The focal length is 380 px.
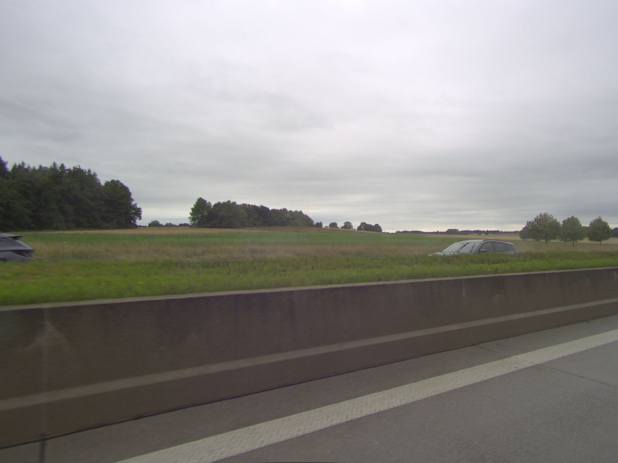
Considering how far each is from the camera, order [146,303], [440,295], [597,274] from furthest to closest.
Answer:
[597,274], [440,295], [146,303]

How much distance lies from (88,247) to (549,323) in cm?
1135

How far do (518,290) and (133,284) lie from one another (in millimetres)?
5721

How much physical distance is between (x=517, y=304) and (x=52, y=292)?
6279mm

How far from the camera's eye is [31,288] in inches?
125

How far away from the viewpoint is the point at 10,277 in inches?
162

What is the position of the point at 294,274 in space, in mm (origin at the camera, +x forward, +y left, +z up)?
(4912, 194, -542)

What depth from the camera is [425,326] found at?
198 inches

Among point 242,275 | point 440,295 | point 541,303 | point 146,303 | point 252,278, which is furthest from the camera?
point 541,303

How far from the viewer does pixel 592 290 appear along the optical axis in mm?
7750

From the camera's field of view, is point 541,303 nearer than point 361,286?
No

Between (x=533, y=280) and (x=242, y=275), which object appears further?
(x=533, y=280)

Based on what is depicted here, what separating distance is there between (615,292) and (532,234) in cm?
7292

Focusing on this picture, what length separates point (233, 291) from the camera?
388 cm

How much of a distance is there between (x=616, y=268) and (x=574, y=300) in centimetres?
212

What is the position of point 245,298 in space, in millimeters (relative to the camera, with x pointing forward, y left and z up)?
(3718, 627, -633)

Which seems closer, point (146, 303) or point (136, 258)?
point (146, 303)

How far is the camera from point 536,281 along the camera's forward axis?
667 cm

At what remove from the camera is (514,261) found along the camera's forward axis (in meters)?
8.28

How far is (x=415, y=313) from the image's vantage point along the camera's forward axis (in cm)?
487

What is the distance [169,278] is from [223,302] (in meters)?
1.11

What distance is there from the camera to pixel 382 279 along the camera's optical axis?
16.3 ft

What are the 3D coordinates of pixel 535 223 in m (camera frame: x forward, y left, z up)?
(70.81, -41.64, 1.43)
